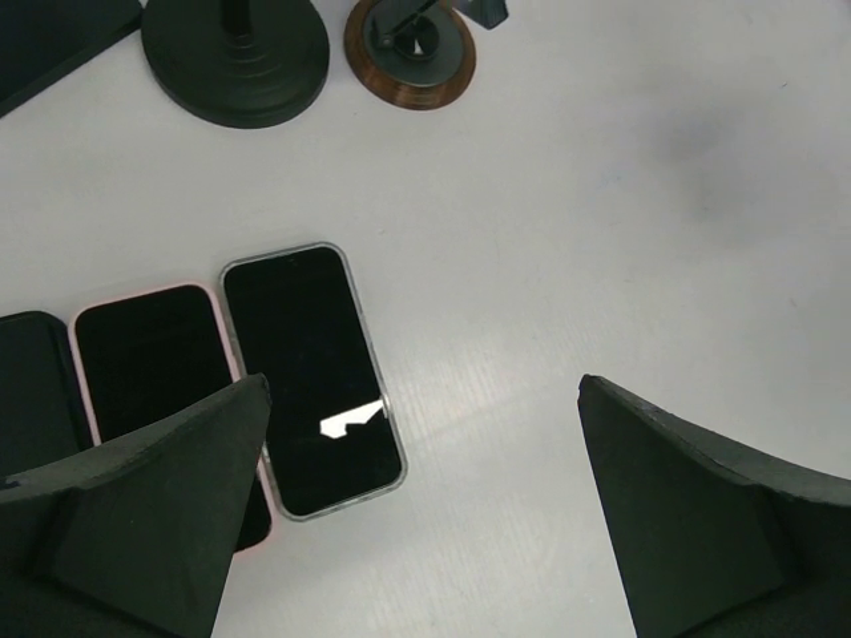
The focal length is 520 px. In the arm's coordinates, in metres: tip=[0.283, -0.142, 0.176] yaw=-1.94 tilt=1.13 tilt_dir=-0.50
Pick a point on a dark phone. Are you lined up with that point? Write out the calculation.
Dark phone: at (333, 445)
Where the gripper would land if it went straight down: (354, 416)
Gap right in the image ≈ -0.012 m
Gap up in the image ≈ -0.016 m
Image right, in the arm's axes = (cos(yaw), sin(yaw)) = (cos(-1.94), sin(-1.94)) = (-0.361, -0.933)
Image up, in the arm's axes = (-sin(yaw), cos(yaw)) = (0.933, -0.361)
Move = gap right · image right + gap up · image up = -0.012 · (-0.361, -0.933) + (-0.016) · (0.933, -0.361) = (-0.011, 0.017) m
New position = tip + move = (0.283, -0.142) + (-0.011, 0.017) = (0.272, -0.125) m
Length of the move = √((-0.011)² + 0.017²) = 0.02025 m
Lined up (within 0.02 m)? 0.02025 ≥ 0.02, so no
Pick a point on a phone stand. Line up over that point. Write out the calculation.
Phone stand: at (243, 63)
Where the gripper would land if it went straight down: (354, 416)
Gap right in the image ≈ -0.076 m
Gap up in the image ≈ 0.212 m
Image right, in the arm's axes = (cos(yaw), sin(yaw)) = (cos(-1.94), sin(-1.94)) = (-0.361, -0.933)
Image up, in the arm's axes = (-sin(yaw), cos(yaw)) = (0.933, -0.361)
Move = gap right · image right + gap up · image up = -0.076 · (-0.361, -0.933) + 0.212 · (0.933, -0.361) = (0.225, -0.006) m
New position = tip + move = (0.283, -0.142) + (0.225, -0.006) = (0.508, -0.148) m
Length of the move = √(0.225² + (-0.006)²) = 0.225 m
Lined up already (within 0.02 m)? 0.225 ≥ 0.02, so no
